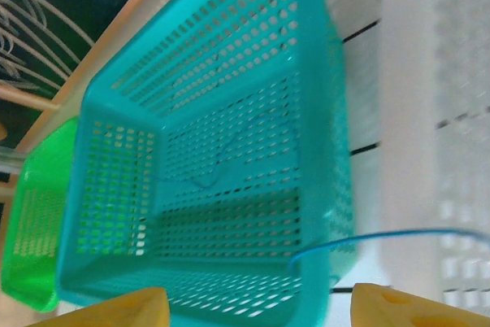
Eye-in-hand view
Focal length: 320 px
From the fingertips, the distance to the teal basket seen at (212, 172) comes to 28 cm.
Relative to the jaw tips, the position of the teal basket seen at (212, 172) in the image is higher.
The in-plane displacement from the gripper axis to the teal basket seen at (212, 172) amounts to 5 cm left and 8 cm down.
